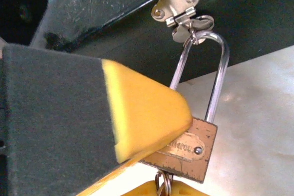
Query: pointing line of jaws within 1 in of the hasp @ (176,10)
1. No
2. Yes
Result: 1
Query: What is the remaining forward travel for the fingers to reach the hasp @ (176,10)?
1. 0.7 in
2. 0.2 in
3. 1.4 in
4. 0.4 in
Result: 3
